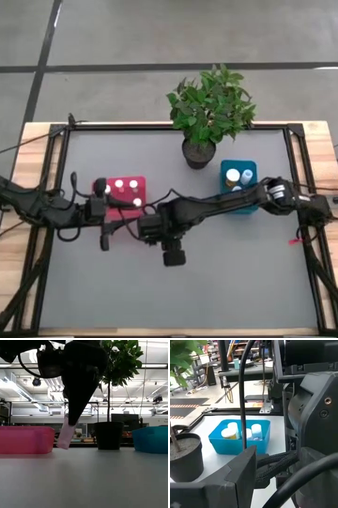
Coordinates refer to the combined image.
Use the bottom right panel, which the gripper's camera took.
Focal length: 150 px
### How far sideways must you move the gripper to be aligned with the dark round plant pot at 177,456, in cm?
left 23.0

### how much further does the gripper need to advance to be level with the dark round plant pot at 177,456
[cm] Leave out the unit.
22.4

